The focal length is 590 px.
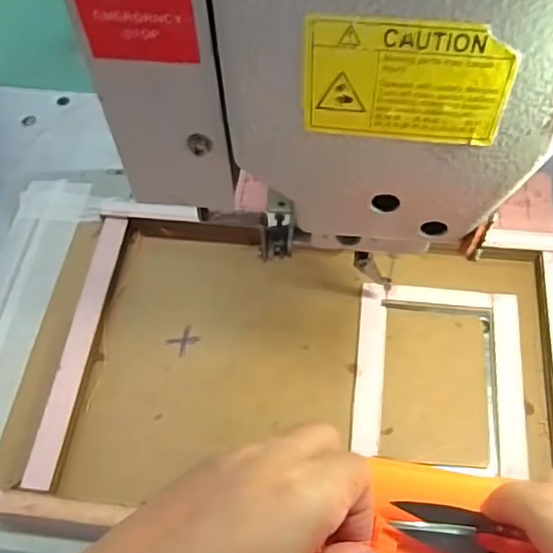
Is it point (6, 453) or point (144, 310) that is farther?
point (144, 310)

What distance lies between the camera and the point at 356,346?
0.342m

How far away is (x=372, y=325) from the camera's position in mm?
350

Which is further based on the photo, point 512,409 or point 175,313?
point 175,313

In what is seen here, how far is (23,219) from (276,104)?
0.267m

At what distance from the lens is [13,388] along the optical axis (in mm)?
338

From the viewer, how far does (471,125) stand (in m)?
0.193

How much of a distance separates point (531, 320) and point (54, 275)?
29.3cm

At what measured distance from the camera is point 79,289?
36.9 centimetres

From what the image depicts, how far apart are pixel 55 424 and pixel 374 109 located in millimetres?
234

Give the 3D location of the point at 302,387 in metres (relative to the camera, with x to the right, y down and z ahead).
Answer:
(0.015, 0.064, 0.329)

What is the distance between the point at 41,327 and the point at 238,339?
0.389ft

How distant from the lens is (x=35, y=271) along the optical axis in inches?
15.10

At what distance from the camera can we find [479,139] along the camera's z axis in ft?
0.647

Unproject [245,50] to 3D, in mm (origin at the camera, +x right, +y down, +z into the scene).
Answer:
(-8, -64, 184)

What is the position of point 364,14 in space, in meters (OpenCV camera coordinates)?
(0.024, -0.070, 0.173)

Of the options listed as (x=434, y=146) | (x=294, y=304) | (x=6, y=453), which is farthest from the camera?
(x=294, y=304)

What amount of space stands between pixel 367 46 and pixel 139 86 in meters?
0.079

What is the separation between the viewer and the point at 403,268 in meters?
0.373

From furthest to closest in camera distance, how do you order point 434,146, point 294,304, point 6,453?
1. point 294,304
2. point 6,453
3. point 434,146

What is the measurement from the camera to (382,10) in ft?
0.561

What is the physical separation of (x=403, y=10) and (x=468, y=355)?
216 millimetres
